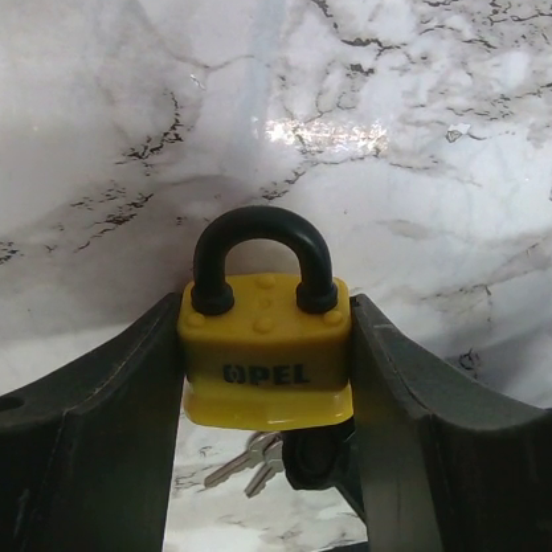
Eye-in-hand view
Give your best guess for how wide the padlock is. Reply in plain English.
Best guess: 4.2 centimetres.

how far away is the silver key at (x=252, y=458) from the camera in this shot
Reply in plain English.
20.0 centimetres, roughly.

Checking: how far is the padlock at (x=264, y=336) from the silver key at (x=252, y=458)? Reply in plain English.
Approximately 9.7 centimetres.

